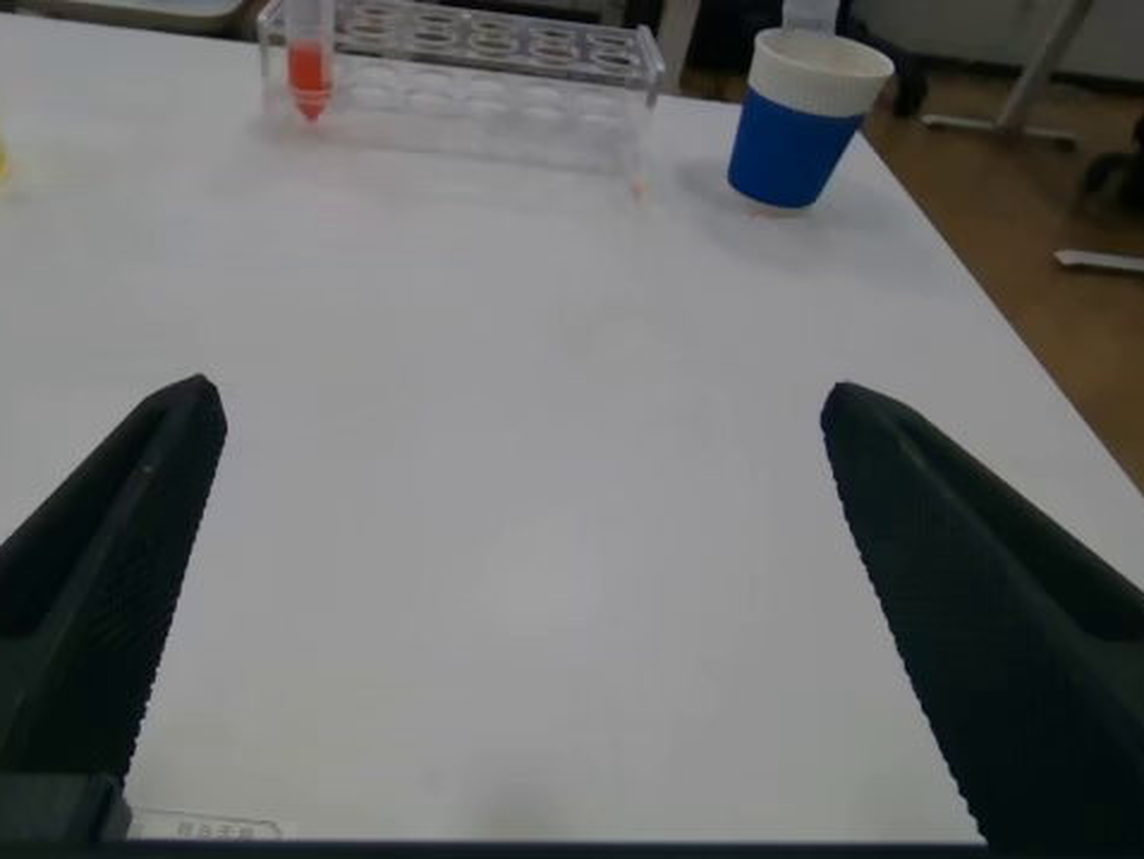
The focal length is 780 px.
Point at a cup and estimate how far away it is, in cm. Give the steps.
Position in the image: (819, 75)
Opposite edges: (744, 108), (853, 132)
Apparent size = sqrt((853 - 744)**2 + (132 - 108)**2) = 112 px
True size ~ 6.4 cm
Distance from the camera = focal length * true size / apparent size = 780 * 6.4 / 112 = 44.6 cm
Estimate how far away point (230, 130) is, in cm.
50.8
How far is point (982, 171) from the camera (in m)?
2.46
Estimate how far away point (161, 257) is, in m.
0.40
